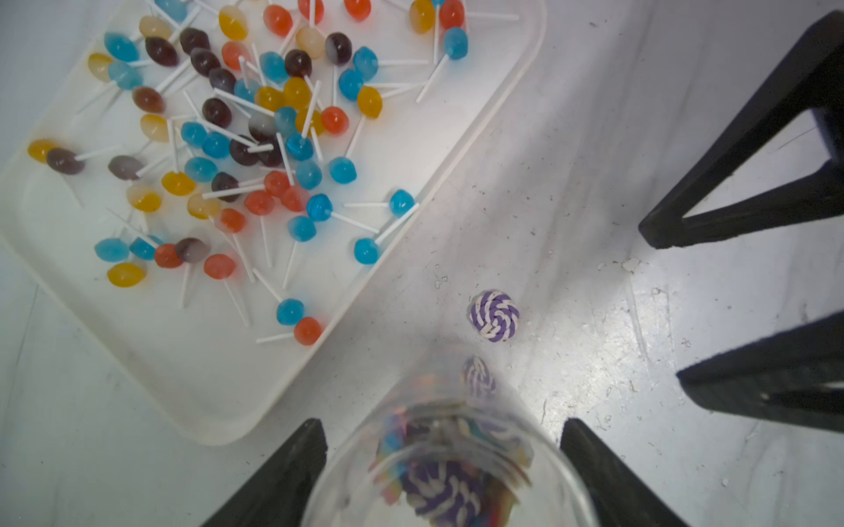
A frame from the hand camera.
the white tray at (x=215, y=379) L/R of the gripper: Left.
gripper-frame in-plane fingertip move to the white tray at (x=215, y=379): 130 mm to the left and 47 mm down.
